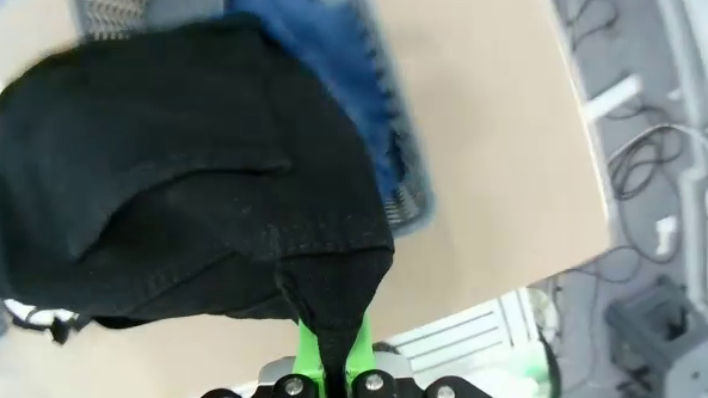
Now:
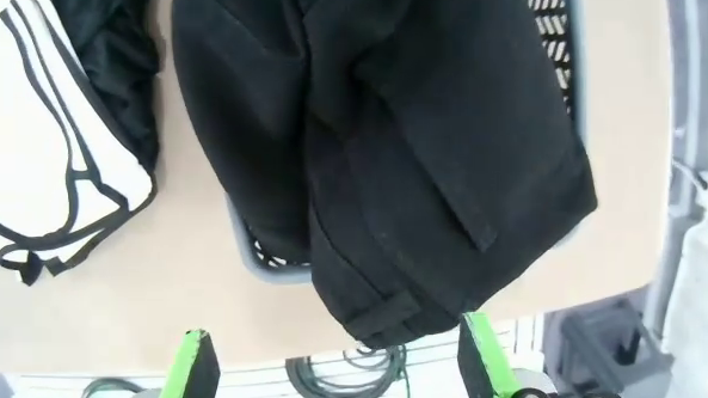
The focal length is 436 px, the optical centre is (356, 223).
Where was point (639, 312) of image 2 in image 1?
[681, 286]
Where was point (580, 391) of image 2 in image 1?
[636, 378]
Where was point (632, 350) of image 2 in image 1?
[682, 326]
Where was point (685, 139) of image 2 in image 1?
[683, 101]
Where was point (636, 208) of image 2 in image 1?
[564, 177]
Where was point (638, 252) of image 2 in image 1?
[582, 220]
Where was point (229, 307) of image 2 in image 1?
[215, 337]
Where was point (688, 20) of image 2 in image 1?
out of view
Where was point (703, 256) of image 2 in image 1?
out of view
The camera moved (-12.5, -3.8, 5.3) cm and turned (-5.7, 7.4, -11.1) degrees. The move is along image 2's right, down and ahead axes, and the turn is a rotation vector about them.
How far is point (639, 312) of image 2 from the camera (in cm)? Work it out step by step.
In image 1: (681, 286)
Lens distortion: too large to triangulate
Estimated depth ≈ 154.9 cm
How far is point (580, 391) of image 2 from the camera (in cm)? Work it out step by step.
In image 1: (636, 378)
Lens distortion: too large to triangulate
Estimated depth ≈ 150.2 cm
